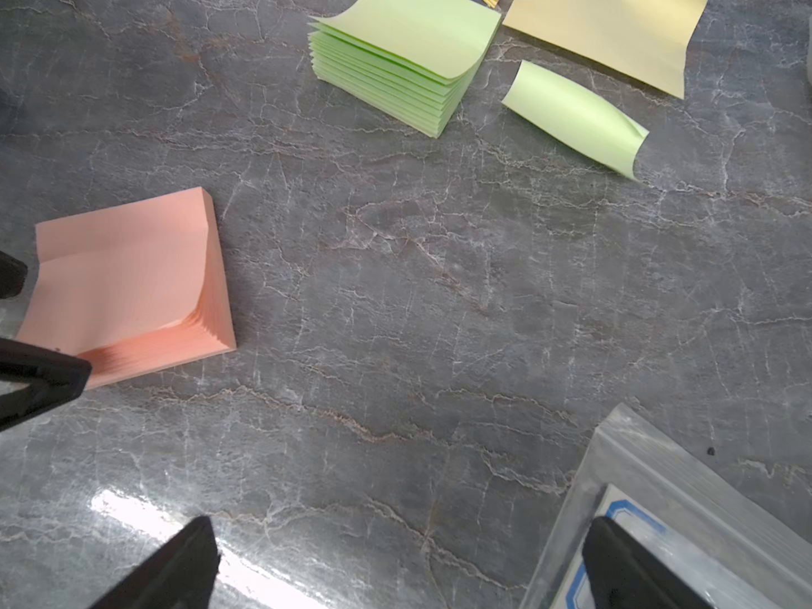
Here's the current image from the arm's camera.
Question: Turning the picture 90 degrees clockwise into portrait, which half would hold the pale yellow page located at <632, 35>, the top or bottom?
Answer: Bottom

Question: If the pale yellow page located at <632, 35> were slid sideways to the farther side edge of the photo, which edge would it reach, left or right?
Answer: Left

